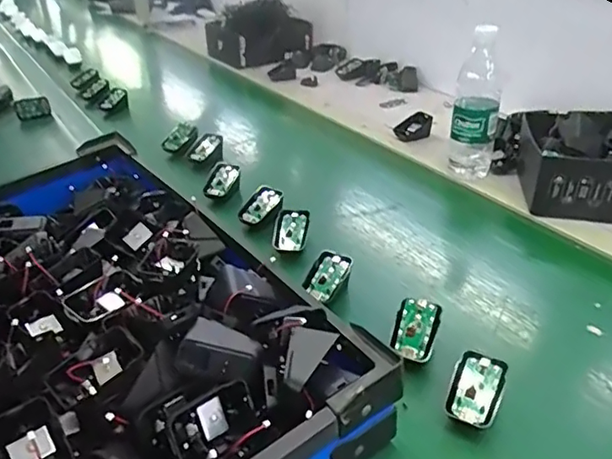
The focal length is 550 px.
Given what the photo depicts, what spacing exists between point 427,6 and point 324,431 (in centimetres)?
113.9

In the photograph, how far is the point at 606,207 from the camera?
0.753 m

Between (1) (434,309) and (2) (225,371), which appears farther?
(1) (434,309)

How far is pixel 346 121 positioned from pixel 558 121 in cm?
44.8

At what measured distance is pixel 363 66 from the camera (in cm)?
137.5

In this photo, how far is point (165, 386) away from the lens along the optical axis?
0.440 metres

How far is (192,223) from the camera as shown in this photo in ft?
2.112

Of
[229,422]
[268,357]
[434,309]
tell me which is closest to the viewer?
[229,422]

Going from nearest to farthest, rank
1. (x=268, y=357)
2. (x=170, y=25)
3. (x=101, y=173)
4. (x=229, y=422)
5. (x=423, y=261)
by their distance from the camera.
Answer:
(x=229, y=422)
(x=268, y=357)
(x=423, y=261)
(x=101, y=173)
(x=170, y=25)

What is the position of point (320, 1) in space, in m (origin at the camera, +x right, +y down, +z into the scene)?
(0.039, -0.615, 1.492)

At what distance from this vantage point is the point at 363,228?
787 mm

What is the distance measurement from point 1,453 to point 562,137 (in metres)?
0.783

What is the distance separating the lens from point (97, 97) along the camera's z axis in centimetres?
129.9

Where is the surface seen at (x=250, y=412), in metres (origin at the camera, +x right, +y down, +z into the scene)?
(-0.044, 0.143, 0.431)

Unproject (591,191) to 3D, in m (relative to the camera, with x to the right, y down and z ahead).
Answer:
(0.383, -0.051, 0.744)

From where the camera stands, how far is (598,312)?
0.625 meters

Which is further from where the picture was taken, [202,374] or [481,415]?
[481,415]

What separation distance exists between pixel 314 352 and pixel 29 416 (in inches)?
8.33

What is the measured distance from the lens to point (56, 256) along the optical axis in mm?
568

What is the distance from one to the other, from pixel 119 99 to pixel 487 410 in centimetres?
107.8

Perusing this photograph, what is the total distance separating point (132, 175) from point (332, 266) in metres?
0.322

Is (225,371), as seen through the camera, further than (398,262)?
No

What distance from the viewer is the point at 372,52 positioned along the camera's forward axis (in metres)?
1.384
